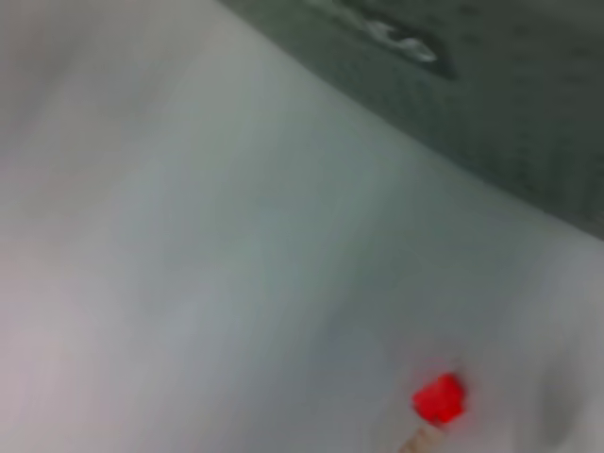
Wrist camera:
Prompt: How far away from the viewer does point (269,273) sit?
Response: 25.5cm

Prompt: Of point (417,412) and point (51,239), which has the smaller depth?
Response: Point (417,412)

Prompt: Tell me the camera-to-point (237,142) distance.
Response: 27.7cm

